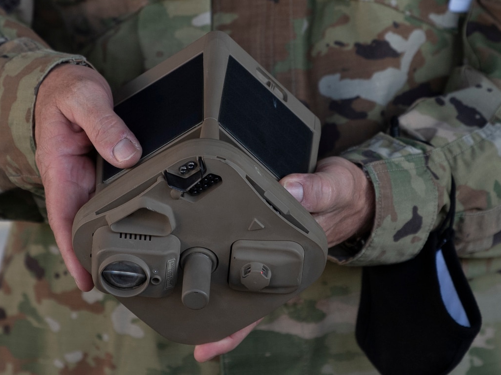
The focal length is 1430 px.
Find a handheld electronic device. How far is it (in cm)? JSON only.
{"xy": [205, 196], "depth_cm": 80.5}
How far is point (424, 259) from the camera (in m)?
0.936
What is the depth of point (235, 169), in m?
0.799
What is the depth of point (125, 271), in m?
0.799
